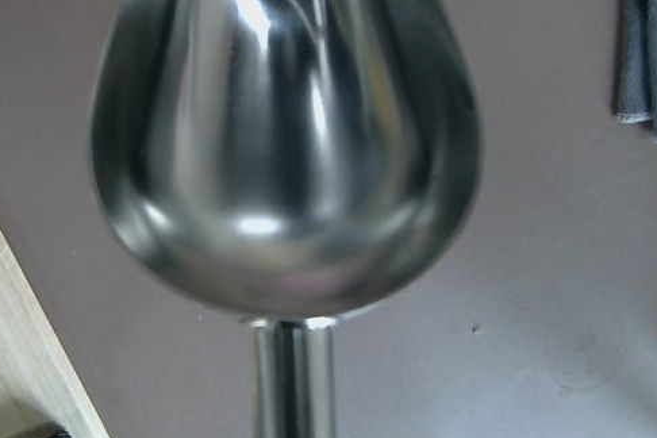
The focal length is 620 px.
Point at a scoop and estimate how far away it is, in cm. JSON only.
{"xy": [279, 118], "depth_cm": 12.6}
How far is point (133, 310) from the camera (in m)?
0.412
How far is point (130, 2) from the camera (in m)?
0.132
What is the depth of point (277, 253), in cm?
12.4
